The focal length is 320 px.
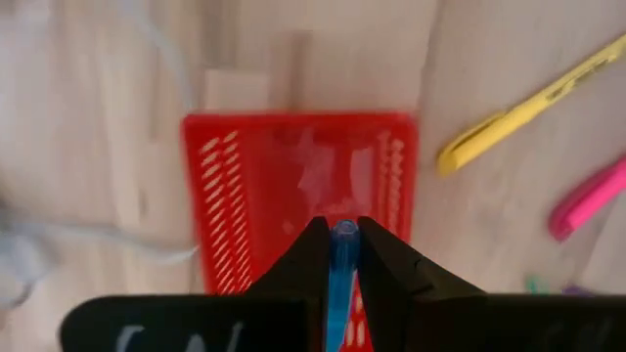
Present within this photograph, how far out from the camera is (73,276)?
0.259 m

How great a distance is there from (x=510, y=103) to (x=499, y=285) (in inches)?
5.21

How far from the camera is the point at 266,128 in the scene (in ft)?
0.675

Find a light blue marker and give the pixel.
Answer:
[341, 284]

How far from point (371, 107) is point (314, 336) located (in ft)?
0.556

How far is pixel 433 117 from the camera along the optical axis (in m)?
0.199

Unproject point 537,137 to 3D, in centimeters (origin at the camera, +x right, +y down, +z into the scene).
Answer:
(13.9, -2.6, 19.7)

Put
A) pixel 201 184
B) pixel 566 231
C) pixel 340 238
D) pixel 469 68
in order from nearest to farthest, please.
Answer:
pixel 340 238 < pixel 201 184 < pixel 469 68 < pixel 566 231

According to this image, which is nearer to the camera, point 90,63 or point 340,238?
point 340,238

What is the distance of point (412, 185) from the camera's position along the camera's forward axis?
15.5 cm

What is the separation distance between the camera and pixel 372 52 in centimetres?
18.9

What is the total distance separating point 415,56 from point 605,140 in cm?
13.1

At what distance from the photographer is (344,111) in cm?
20.2

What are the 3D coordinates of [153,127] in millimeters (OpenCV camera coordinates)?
(-111, -35, 214)

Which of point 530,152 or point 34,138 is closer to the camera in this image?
point 530,152

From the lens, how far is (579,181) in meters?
0.204

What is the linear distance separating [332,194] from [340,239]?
12.6 centimetres

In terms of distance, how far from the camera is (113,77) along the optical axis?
0.205 meters
